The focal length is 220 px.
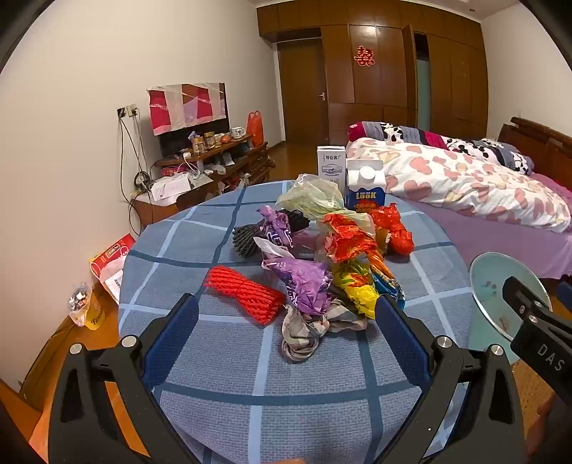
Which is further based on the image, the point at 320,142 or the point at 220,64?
the point at 320,142

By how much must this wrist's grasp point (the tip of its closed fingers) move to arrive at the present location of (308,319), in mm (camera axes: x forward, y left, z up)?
(79, -22, -51)

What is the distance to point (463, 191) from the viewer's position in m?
0.66

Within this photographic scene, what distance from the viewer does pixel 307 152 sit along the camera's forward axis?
3402 mm

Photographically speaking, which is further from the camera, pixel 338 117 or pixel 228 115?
pixel 338 117

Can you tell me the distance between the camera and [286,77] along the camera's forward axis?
3.23 metres

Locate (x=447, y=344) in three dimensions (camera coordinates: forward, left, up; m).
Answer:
(0.057, -0.059, -0.041)

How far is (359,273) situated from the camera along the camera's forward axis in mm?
241

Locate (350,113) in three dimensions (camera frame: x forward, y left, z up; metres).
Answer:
(2.850, -0.966, 1.810)

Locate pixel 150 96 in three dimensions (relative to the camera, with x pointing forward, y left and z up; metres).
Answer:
(1.043, 0.899, 0.913)

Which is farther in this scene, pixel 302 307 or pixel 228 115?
pixel 228 115

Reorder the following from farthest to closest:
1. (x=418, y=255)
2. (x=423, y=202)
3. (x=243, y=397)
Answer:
1. (x=423, y=202)
2. (x=418, y=255)
3. (x=243, y=397)

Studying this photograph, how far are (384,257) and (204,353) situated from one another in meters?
0.28

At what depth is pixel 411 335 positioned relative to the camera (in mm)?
69

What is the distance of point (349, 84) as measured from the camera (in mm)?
2579

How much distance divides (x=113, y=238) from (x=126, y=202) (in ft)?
0.89

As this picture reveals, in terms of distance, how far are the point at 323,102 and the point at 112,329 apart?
13.174ft

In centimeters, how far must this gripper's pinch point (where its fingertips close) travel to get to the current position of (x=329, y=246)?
11.6

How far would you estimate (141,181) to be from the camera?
128.7cm

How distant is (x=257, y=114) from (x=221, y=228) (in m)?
1.95

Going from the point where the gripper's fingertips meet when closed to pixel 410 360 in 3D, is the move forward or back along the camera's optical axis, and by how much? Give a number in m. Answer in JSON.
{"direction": "back", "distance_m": 0.065}

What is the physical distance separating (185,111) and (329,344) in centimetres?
180.3

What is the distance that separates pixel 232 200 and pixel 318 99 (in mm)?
3600

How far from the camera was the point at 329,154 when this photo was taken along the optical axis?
15.18 inches

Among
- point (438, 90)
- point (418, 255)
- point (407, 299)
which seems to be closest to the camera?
point (407, 299)

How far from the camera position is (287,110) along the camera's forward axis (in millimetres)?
3600

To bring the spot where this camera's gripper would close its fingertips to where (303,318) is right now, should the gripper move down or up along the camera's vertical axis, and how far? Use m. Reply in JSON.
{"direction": "down", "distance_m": 0.050}
